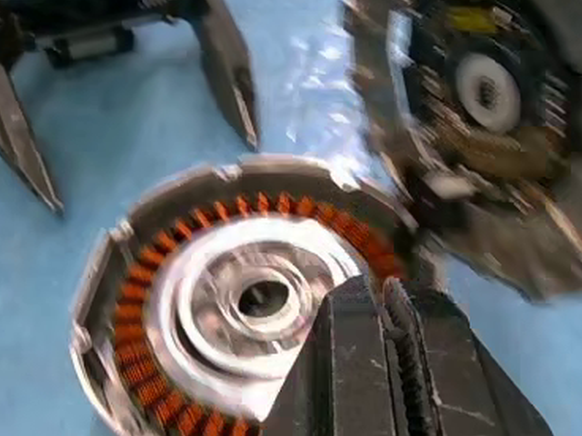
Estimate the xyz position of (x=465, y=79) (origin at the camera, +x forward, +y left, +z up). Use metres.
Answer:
(0.138, -0.039, 0.031)

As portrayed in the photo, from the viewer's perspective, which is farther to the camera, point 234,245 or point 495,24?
point 234,245

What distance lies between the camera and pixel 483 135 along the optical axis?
5.51 inches

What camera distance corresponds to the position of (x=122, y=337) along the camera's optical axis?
0.508 ft

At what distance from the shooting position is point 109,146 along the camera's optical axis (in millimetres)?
252

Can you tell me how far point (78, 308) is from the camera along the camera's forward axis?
0.501ft

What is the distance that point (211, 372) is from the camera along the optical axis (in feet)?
0.49

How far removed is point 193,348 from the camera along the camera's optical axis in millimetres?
152

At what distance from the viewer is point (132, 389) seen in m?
0.15

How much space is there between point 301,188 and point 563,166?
0.08 m

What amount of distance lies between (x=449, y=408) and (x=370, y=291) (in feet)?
0.09

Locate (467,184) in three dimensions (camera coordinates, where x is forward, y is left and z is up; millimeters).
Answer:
(149, -42, 8)

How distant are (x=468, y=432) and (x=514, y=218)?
83 millimetres

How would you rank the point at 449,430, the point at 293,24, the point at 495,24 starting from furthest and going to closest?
the point at 293,24 → the point at 495,24 → the point at 449,430

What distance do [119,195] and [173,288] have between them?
84mm

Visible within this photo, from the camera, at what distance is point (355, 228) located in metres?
0.17

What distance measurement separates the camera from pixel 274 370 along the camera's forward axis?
0.15 m

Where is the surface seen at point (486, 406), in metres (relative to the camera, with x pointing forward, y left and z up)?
(0.066, -0.021, -0.020)

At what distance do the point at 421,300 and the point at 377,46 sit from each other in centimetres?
9.1

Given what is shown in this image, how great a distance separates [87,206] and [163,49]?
3.94 inches

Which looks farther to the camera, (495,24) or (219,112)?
(219,112)

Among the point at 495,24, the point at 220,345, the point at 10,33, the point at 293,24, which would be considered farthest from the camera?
the point at 293,24
